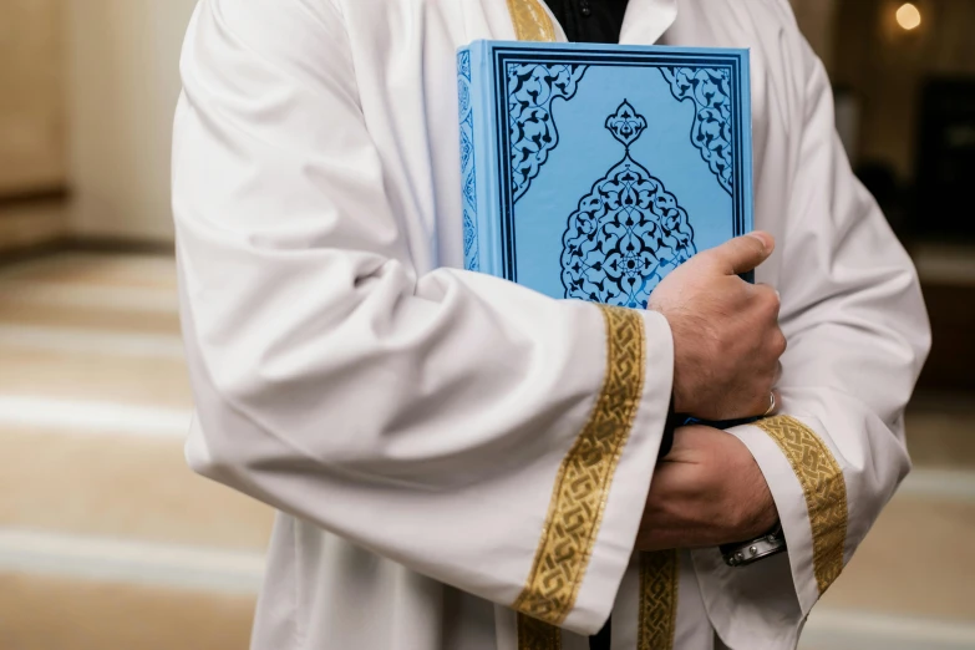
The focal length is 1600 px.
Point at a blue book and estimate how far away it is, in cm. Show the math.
Location: (602, 163)
Endpoints: (462, 178), (751, 146)
Apparent size = sqrt((751 - 462)^2 + (178 - 146)^2) = 291 px
Actual size: about 17.6 cm
Depth = focal length * actual size / apparent size = 1600 * 17.6 / 291 = 96.8 cm
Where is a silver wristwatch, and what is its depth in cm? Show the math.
Location: (755, 548)
Endpoints: (725, 559), (785, 538)
Apparent size = sqrt((785 - 725)^2 + (559 - 538)^2) = 64 px
Actual size: about 3.9 cm
Depth = focal length * actual size / apparent size = 1600 * 3.9 / 64 = 97.5 cm
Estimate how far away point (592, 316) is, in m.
0.911
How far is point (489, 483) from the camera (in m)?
0.904
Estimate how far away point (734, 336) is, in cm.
96.5
